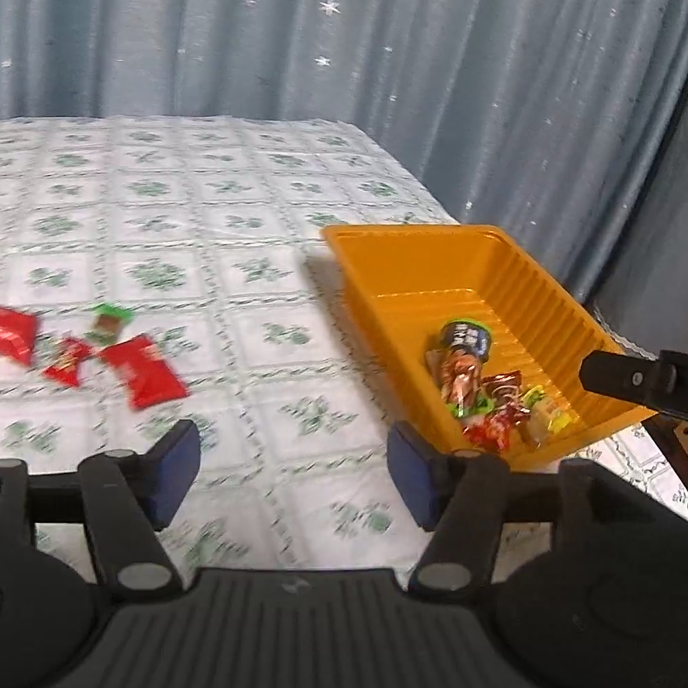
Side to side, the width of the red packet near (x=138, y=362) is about 33 millimetres.
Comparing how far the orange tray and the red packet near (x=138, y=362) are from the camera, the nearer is the red packet.
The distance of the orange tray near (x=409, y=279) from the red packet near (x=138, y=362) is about 276 millimetres.
